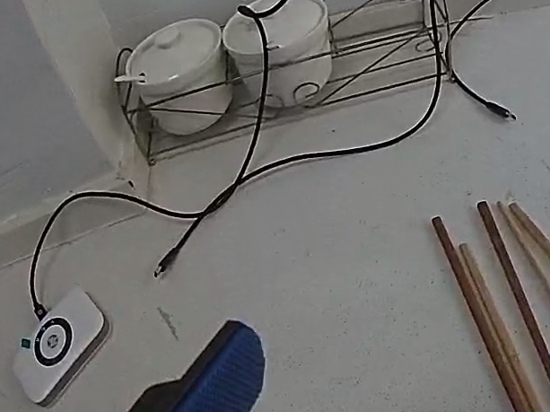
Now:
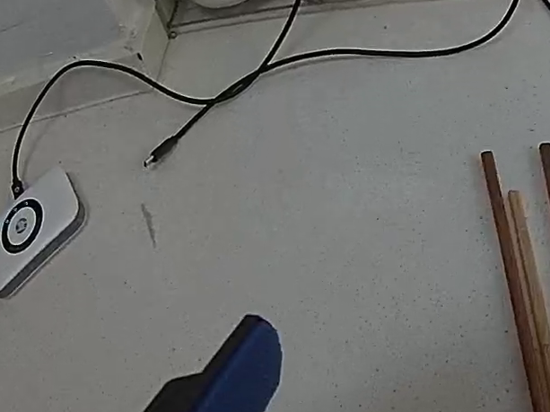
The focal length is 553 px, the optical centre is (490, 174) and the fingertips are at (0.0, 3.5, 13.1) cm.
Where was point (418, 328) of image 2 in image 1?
[408, 363]
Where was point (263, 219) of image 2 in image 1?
[265, 302]
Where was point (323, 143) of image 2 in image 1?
[302, 233]
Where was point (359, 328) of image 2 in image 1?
[361, 373]
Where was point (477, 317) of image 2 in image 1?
[454, 347]
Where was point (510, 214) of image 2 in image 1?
[464, 263]
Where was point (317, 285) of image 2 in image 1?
[320, 347]
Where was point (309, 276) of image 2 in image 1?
[312, 340]
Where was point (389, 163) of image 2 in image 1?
[359, 240]
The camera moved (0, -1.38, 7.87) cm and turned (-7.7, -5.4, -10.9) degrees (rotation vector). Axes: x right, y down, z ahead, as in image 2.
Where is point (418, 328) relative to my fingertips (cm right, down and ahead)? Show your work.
Same point in image 1: (408, 363)
Lens distortion: too large to triangulate
Estimated depth ≈ 28.2 cm
Right of the camera ≈ -3.8 cm
Down from the camera ≈ 8.1 cm
Offset = (right, down, depth) - fingertips = (-3.8, 8.1, 28.2) - (0.0, 3.5, 13.1) = (-3.8, 4.6, 15.1) cm
Is that point where the fingertips would close? no
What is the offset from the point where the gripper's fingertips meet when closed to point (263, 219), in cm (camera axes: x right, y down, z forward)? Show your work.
Same point in image 1: (265, 302)
Lens distortion: too large to triangulate
Estimated depth ≈ 31.2 cm
Right of the camera ≈ -13.7 cm
Down from the camera ≈ 2.7 cm
Offset = (right, down, depth) - fingertips = (-13.7, 2.7, 31.2) - (0.0, 3.5, 13.1) = (-13.7, -0.8, 18.1) cm
Is that point where the fingertips would close? no
